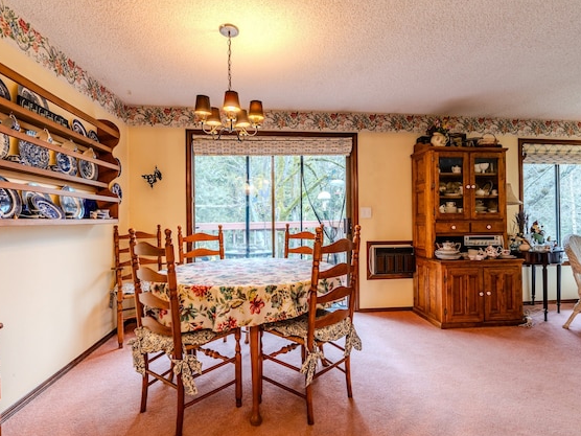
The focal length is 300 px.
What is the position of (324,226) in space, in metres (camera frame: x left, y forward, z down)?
(-0.45, 3.93, 0.11)

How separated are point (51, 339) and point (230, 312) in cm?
146

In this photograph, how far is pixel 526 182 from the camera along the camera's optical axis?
4.06m

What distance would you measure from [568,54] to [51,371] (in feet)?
14.7

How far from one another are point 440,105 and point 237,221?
2.73 m

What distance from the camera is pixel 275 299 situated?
1.64 meters

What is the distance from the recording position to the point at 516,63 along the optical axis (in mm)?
2439

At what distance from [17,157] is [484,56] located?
129 inches

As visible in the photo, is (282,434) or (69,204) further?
(69,204)

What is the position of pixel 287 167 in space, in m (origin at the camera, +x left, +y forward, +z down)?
(0.04, 3.79, -0.64)

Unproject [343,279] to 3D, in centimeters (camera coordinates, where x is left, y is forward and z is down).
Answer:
(-36, 206, 43)

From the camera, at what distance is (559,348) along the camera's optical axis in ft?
8.61

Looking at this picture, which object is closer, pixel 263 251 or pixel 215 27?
pixel 215 27

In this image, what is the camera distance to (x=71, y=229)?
2281 mm

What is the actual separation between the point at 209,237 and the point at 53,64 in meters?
1.72

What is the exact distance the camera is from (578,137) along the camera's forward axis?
4.07 meters

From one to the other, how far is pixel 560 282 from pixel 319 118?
374 cm

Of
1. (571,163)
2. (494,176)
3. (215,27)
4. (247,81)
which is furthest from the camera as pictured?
(571,163)

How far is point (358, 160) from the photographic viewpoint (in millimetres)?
3695

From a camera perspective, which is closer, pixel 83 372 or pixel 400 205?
pixel 83 372

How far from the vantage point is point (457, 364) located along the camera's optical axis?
2.35m

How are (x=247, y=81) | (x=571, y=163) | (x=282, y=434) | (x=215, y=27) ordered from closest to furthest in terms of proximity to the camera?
(x=282, y=434)
(x=215, y=27)
(x=247, y=81)
(x=571, y=163)

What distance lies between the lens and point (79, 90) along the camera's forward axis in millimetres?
2432
